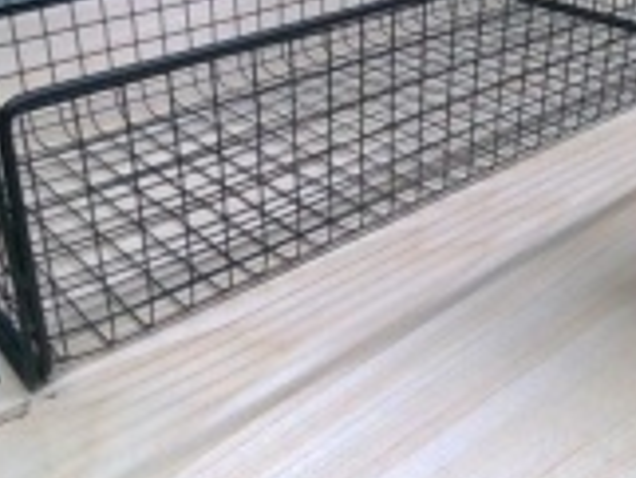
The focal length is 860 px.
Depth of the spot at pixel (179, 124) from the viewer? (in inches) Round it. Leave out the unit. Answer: 15
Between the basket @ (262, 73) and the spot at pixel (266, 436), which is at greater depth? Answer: basket @ (262, 73)
